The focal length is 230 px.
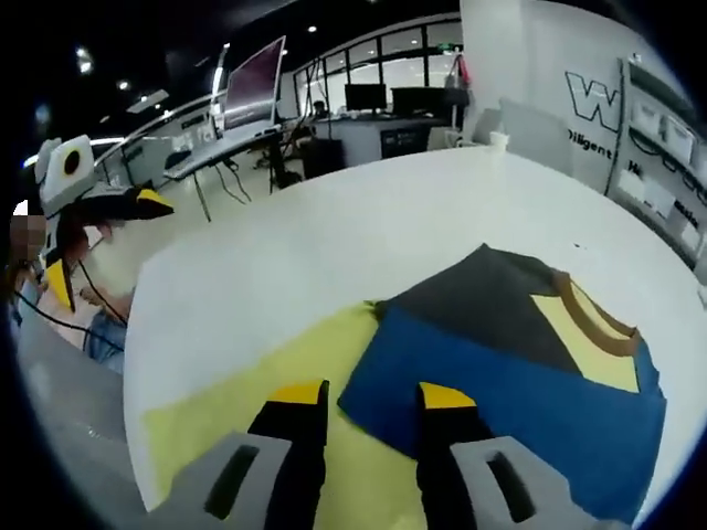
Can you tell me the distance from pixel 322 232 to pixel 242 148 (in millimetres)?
317

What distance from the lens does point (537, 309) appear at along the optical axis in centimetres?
17.1

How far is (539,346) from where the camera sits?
0.474 feet

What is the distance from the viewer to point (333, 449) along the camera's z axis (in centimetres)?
11.2

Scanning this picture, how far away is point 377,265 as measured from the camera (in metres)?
0.237

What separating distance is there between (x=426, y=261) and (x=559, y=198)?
1.447 feet

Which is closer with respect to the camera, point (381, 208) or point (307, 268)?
point (307, 268)

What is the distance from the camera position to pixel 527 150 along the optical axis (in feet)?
2.413

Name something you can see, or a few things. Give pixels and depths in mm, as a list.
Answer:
- garment (508, 375): 131 mm
- template (243, 398): 137 mm

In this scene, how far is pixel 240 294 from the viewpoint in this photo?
8.61 inches

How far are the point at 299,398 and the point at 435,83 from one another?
3.857 meters

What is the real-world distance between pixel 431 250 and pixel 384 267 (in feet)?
0.193

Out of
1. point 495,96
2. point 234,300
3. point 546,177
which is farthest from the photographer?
point 495,96

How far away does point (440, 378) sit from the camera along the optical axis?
0.454 feet

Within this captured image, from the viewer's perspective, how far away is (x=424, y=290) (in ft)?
0.631

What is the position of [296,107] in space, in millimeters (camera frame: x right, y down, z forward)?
(-1919, -4638, 4963)

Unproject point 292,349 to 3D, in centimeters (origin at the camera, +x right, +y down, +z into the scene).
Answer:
(-5.7, 5.6, 16.8)

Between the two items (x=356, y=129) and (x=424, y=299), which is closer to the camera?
(x=424, y=299)
